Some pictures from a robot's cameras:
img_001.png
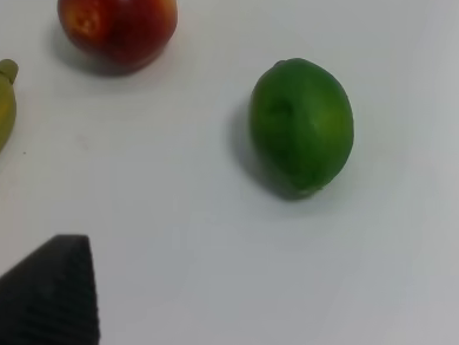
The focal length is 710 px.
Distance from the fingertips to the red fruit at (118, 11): 15.5 in.
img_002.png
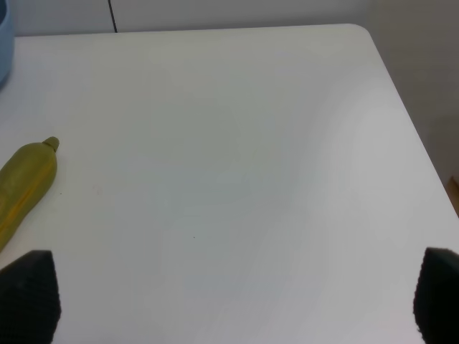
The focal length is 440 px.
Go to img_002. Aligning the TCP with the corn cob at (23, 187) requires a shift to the left.
